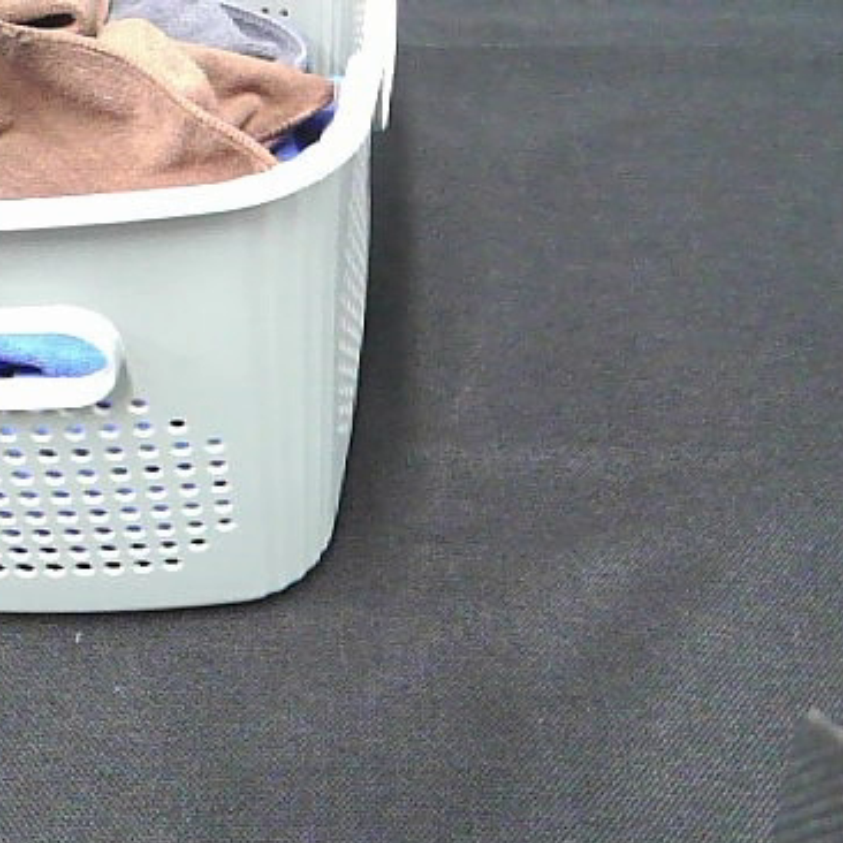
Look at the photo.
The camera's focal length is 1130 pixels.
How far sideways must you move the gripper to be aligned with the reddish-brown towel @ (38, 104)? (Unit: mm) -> 112mm left
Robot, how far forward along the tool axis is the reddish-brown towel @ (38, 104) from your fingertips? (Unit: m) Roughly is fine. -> 0.39m
